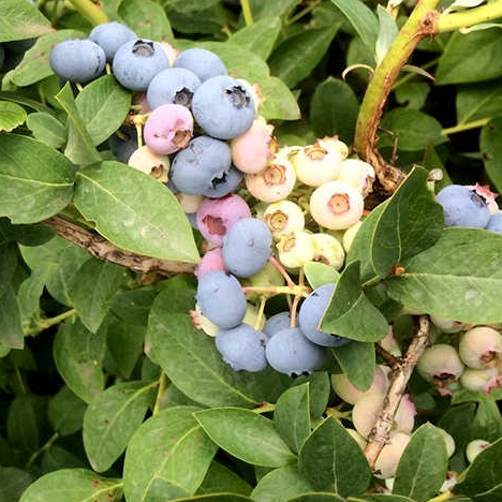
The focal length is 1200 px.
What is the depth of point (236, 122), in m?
0.281
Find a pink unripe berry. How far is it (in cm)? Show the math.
Location: (373, 410)
Opposite edges: (351, 413), (415, 414)
Span in pixels = sqrt((415 - 351)**2 + (414 - 413)**2) = 64 px
Physical span ~ 1.5 cm
Distance = focal length * physical span / span in pixels = 1200 * 1.5 / 64 = 28.1 cm
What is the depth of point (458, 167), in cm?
46.1
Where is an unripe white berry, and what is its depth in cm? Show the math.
Location: (336, 205)
Opposite edges: (309, 203), (362, 207)
Span in pixels = sqrt((362 - 309)**2 + (207 - 203)**2) = 53 px
Physical span ~ 1.3 cm
Distance = focal length * physical span / span in pixels = 1200 * 1.3 / 53 = 29.4 cm
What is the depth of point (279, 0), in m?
0.412
